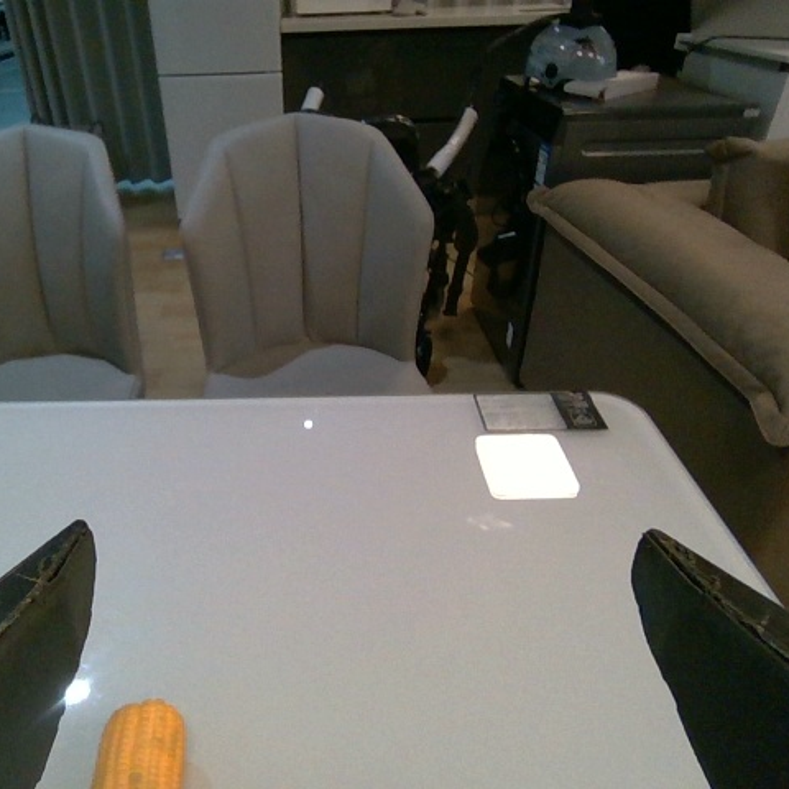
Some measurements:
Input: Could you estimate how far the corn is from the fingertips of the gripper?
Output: 34.0 centimeters
